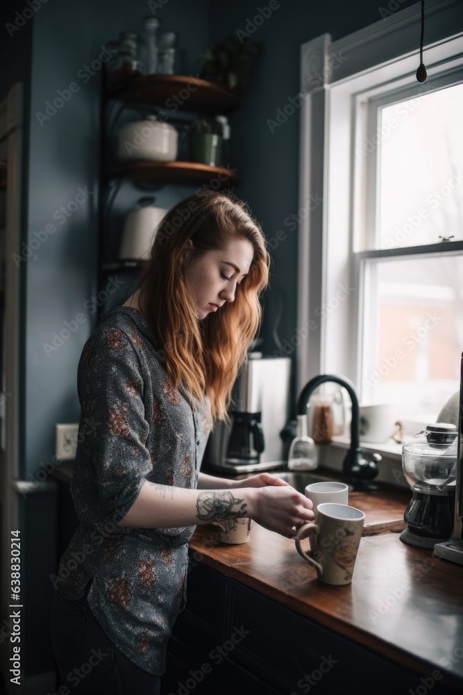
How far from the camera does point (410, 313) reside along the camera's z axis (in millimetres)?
2072

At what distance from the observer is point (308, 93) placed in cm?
210

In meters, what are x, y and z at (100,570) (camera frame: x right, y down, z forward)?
(-0.25, 0.43, 1.17)

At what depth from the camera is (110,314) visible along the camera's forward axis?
1.20 metres

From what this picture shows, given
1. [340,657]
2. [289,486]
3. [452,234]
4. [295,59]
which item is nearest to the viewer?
[340,657]

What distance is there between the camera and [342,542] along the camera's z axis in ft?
3.70

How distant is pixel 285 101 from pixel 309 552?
165cm

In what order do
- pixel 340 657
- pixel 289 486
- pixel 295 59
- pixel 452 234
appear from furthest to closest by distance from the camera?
pixel 295 59 → pixel 452 234 → pixel 289 486 → pixel 340 657

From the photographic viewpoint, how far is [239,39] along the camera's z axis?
7.88ft

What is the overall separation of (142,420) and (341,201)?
1299 millimetres

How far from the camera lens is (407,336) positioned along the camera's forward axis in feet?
6.86

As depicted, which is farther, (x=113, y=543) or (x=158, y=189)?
(x=158, y=189)

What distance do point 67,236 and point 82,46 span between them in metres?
0.71

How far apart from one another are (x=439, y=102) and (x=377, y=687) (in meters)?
1.64

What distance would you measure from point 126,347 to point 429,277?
1.22 m

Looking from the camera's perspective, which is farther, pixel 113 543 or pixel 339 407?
pixel 339 407

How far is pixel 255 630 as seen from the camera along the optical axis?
1.22 meters

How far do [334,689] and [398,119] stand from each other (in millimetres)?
1702

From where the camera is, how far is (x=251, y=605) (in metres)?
1.23

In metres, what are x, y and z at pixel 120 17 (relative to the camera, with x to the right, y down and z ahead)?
(-0.43, -1.27, 2.36)

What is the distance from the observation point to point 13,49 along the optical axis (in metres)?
2.40

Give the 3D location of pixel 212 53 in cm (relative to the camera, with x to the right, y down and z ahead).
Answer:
(-7, -113, 236)

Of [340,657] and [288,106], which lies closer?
[340,657]
